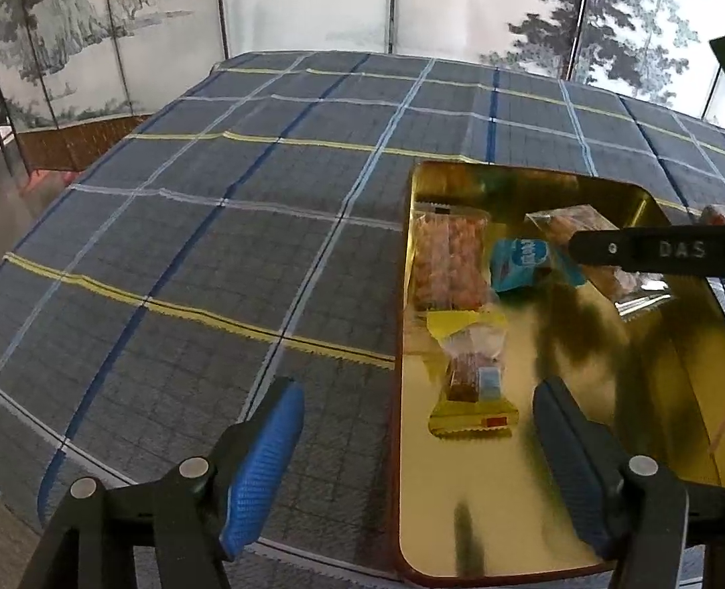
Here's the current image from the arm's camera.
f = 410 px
1. What's the distance from my viewpoint to the small yellow-edged pack located at [472, 378], in mm?
From where the picture was taken, the small yellow-edged pack located at [472, 378] is about 182 millimeters away.
2. camera to the blue packet located at [522, 261] distance pls
Measure in mm.
In this image, the depth of the blue packet located at [522, 261] is roughly 230 millimeters.
3. how far away is the gold tin tray located at [556, 519] from the camera in this shot
Measure in mm.
The depth at the gold tin tray located at [556, 519] is 153 millimeters.
4. What's the z-distance of pixel [496, 126] from the camera, in mm?
Looking through the camera, pixel [496, 126] is about 410 millimeters away.
5. Nearer to camera: pixel [482, 581], or pixel [109, 393]?
Pixel [482, 581] and pixel [109, 393] differ in depth, and the closer of them is pixel [482, 581].
6. How far back from the lens is pixel [604, 277], in mm?
Pixel [604, 277] appears at a camera distance of 197 millimeters.
